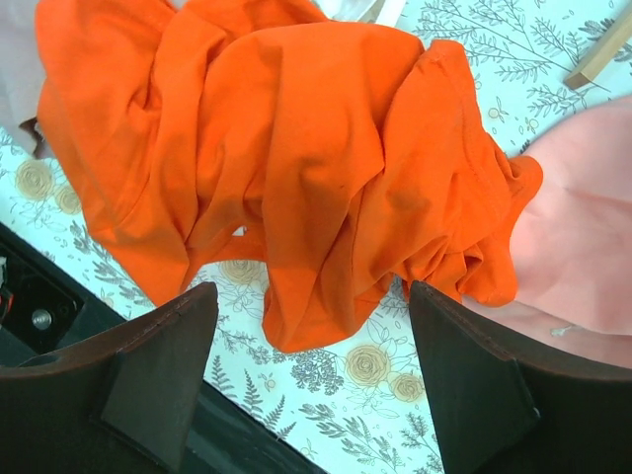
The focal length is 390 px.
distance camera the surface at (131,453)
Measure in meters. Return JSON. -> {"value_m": 0.082}
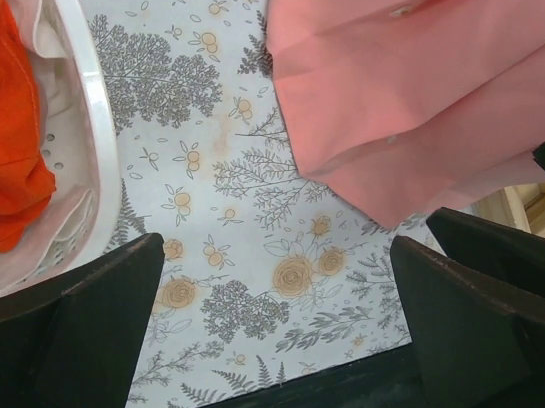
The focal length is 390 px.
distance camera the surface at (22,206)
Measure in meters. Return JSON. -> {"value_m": 0.233}
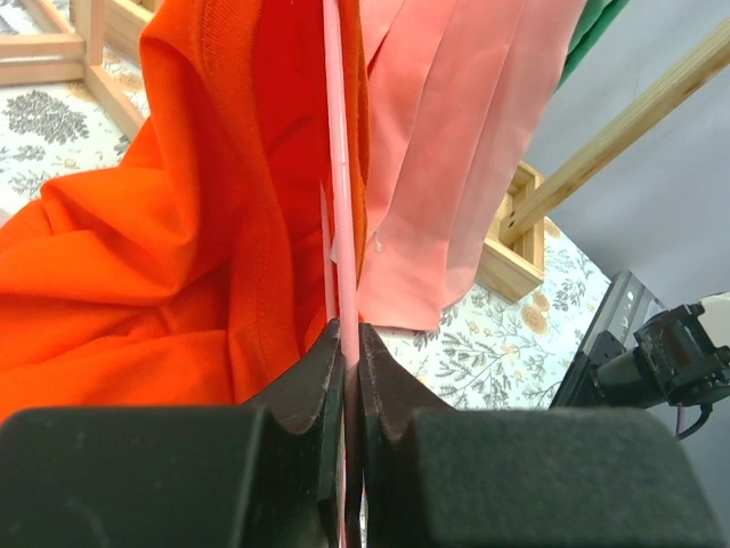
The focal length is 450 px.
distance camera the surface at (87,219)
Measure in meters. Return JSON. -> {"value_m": 0.205}
